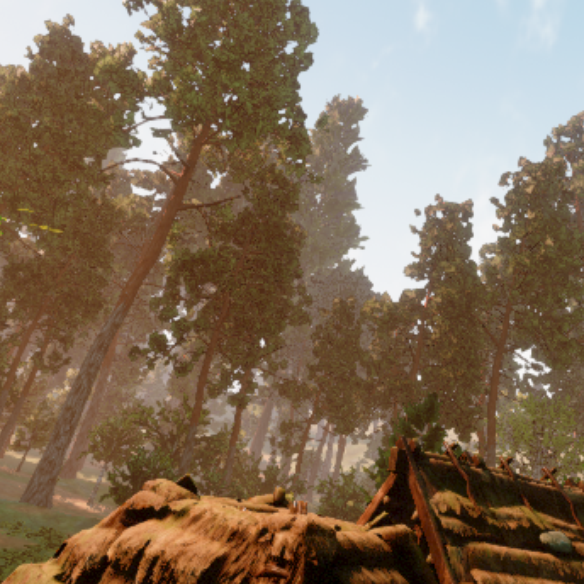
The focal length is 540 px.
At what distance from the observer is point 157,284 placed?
6865cm

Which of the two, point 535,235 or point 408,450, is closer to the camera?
point 408,450

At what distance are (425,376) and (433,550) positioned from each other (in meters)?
41.9

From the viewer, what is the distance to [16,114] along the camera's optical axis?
144 feet

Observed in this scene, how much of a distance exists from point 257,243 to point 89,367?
15.3m

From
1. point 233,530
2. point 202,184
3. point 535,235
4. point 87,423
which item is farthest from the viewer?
point 202,184

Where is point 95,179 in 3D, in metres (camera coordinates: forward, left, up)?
(52.48, 17.77, 10.84)

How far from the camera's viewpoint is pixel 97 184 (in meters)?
49.3

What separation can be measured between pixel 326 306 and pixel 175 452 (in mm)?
35522

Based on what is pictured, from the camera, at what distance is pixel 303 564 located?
6.66m

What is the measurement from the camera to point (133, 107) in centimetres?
4133

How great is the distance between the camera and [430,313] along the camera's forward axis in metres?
60.3

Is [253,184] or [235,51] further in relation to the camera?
[253,184]

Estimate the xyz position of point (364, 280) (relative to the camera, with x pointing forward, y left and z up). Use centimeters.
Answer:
(7769, -1074, 195)

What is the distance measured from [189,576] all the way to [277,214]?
42988 millimetres

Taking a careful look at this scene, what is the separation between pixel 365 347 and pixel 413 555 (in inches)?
2794

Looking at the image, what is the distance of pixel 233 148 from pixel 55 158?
17802mm

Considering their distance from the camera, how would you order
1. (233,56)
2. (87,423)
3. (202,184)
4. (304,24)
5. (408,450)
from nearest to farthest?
1. (408,450)
2. (233,56)
3. (304,24)
4. (87,423)
5. (202,184)

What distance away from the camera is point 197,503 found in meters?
8.64

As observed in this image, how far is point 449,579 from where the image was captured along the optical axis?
11.4 meters

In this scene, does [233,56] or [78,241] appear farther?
[78,241]

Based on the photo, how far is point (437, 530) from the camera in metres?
12.3

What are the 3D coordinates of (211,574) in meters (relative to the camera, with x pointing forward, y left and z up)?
(7.10, 0.88, -3.30)
